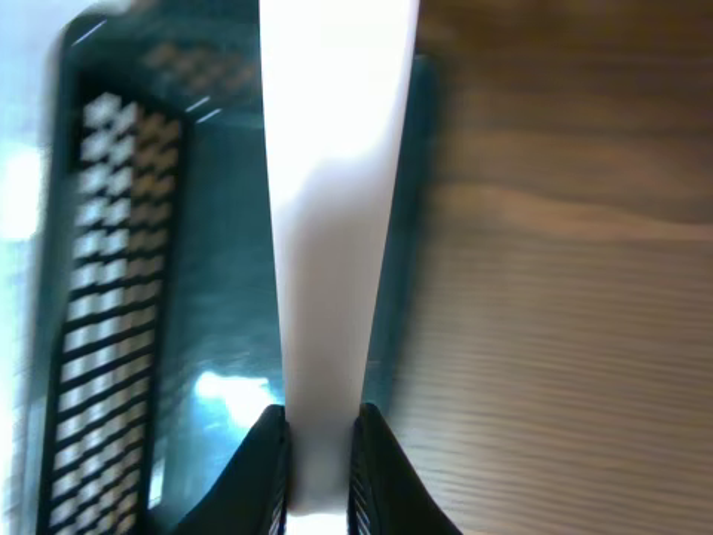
Q: What is the depth value of point (198, 162)?
A: 230 millimeters
Q: From the camera, how far is point (8, 506)?
A: 264 millimeters
Q: How far away does point (171, 290) sit from the point where this was shot?
A: 234 millimeters
Q: Quick one: point (110, 95) nearer the lens than point (606, 470)?
A: yes
Q: Tell me the distance from the camera to point (612, 424).
A: 231 millimeters
